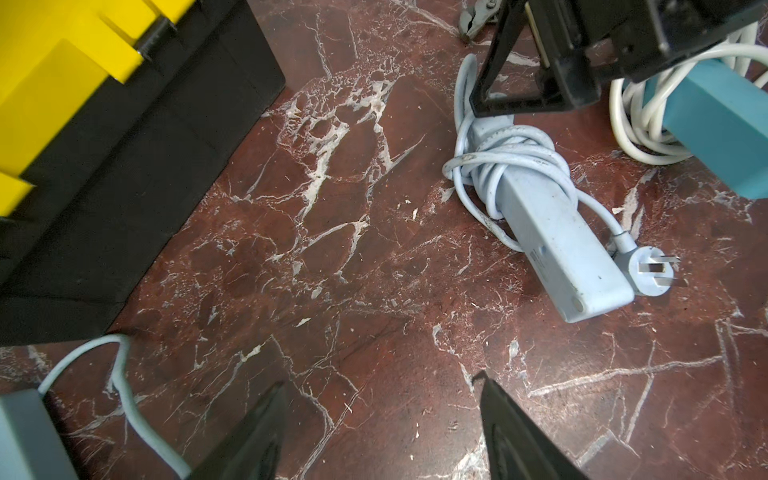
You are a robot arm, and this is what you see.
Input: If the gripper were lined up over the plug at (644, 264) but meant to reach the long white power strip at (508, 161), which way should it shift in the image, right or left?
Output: left
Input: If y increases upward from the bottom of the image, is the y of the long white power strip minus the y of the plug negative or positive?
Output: positive
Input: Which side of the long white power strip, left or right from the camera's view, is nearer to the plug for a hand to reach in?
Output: right
